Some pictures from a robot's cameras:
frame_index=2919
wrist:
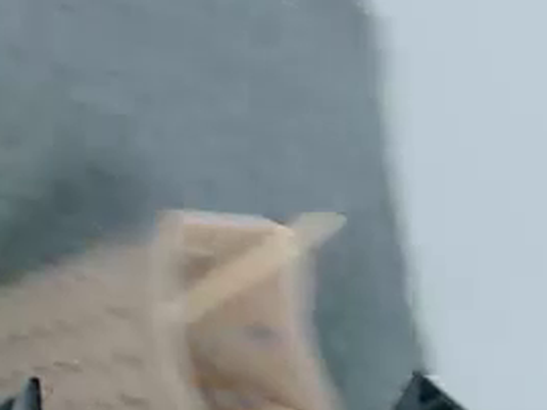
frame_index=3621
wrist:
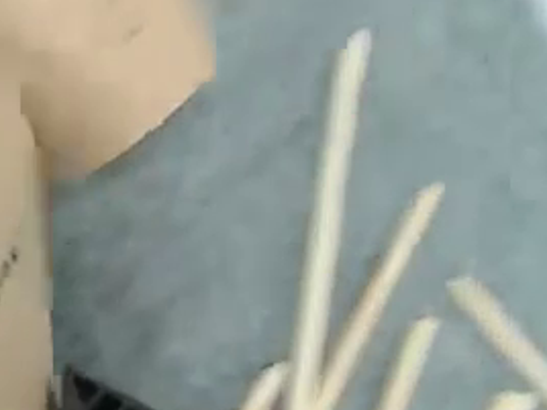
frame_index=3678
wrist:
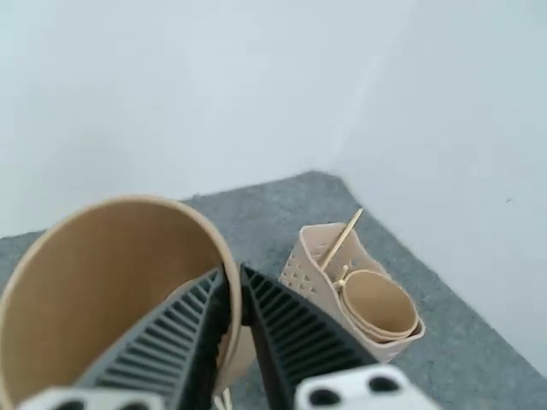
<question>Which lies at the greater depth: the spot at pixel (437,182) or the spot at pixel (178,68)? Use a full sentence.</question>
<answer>Between the spot at pixel (437,182) and the spot at pixel (178,68), the object deeper in the scene is the spot at pixel (437,182).</answer>
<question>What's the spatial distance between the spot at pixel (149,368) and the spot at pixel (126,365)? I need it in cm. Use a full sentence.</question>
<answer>The 3D distance between the spot at pixel (149,368) and the spot at pixel (126,365) comes to 0.5 cm.</answer>
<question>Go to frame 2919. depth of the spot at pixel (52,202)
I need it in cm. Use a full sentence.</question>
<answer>The spot at pixel (52,202) lies at roughly 46.3 cm from the camera.</answer>
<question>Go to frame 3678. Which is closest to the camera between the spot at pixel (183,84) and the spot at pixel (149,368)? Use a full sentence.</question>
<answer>Depth-wise, of the spot at pixel (183,84) and the spot at pixel (149,368), the nearer is the spot at pixel (149,368).</answer>
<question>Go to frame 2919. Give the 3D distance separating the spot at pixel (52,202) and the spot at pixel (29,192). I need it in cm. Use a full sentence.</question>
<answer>The direct distance between the spot at pixel (52,202) and the spot at pixel (29,192) works out to 1.3 cm.</answer>
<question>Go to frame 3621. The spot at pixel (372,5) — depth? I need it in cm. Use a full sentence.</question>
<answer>The camera sees the spot at pixel (372,5) at a depth of 28.1 cm.</answer>
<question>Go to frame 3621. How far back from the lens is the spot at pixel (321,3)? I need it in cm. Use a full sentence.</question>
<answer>Measured from the camera, the spot at pixel (321,3) is 27.4 cm away.</answer>
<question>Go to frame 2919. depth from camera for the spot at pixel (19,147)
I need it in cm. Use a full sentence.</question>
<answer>Looking through the camera, the spot at pixel (19,147) is about 46.9 cm away.</answer>
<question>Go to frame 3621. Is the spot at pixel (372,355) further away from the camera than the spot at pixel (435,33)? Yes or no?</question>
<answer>No.</answer>
